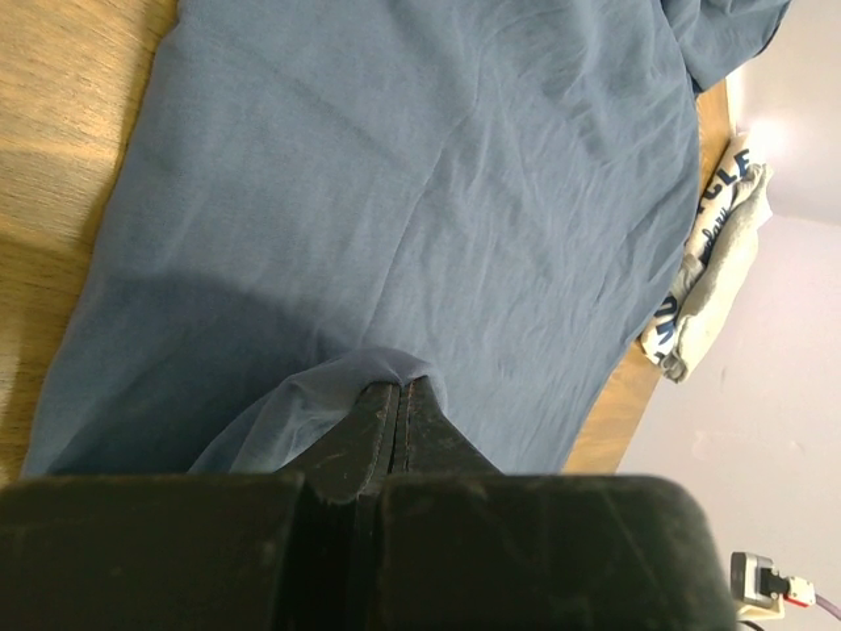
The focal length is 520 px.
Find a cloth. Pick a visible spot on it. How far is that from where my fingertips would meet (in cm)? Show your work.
Where the fingertips would meet: at (403, 379), depth ≈ 14.9 cm
Cloth: at (707, 305), depth ≈ 54.9 cm
Forward = object depth - fingertip depth = 54.9 - 14.9 = 40.0 cm
Right of the fingertips ≈ 31.1 cm
Down from the fingertips ≈ -3.5 cm
Distance = √(forward² + right² + down²) = √(40.0² + 31.1² + (-3.5)²) = 50.8 cm
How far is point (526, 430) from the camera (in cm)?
41.9
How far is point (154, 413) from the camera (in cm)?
16.1
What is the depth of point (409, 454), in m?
0.085
